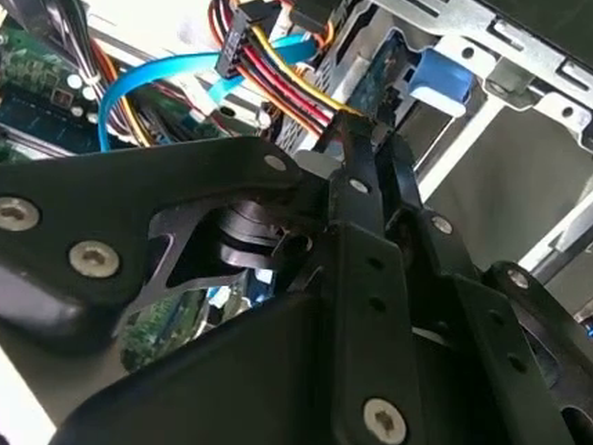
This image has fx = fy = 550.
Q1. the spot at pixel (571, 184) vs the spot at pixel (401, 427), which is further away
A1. The spot at pixel (571, 184) is the farther one.

